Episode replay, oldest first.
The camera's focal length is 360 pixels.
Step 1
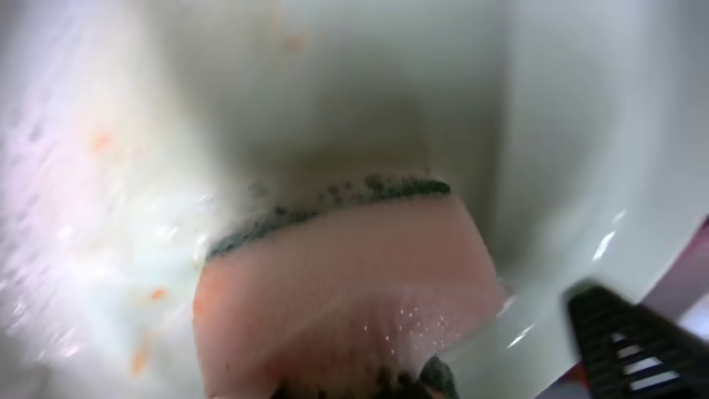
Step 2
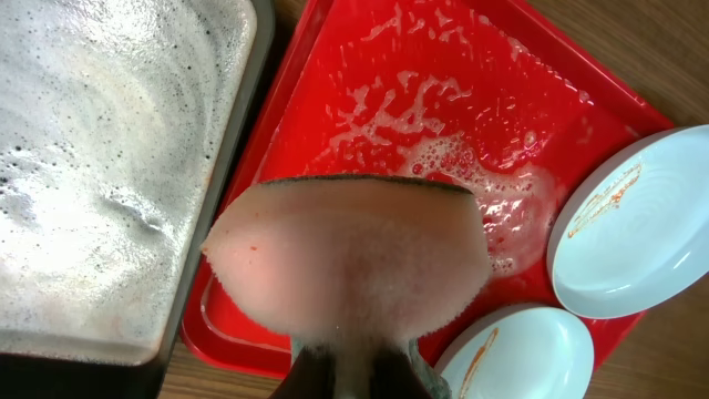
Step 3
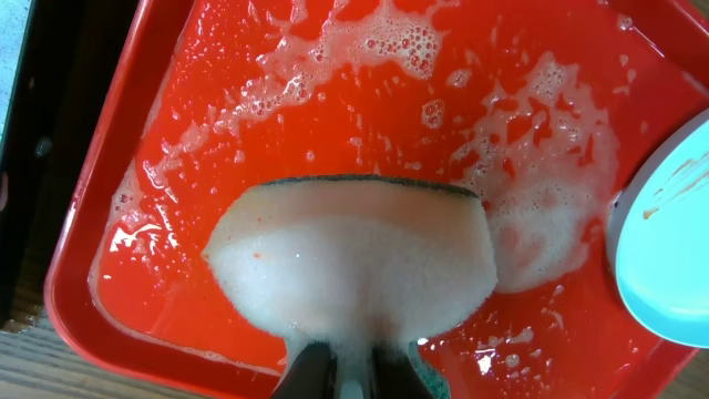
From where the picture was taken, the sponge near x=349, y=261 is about 3.0 inches away.
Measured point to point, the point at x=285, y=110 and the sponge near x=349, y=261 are 4.5 inches apart.
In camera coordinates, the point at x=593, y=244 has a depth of 9.1 inches.
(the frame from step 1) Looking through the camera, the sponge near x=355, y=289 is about 2.8 inches away.
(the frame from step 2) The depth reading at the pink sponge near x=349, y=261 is 2.9 inches.
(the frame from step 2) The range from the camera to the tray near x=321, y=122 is 8.6 inches.
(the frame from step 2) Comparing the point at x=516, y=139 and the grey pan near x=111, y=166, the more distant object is the point at x=516, y=139.
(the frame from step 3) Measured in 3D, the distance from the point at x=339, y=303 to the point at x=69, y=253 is 6.2 inches.
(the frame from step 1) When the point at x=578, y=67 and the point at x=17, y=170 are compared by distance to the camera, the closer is the point at x=17, y=170.
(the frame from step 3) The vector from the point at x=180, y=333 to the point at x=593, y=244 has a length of 10.2 inches.
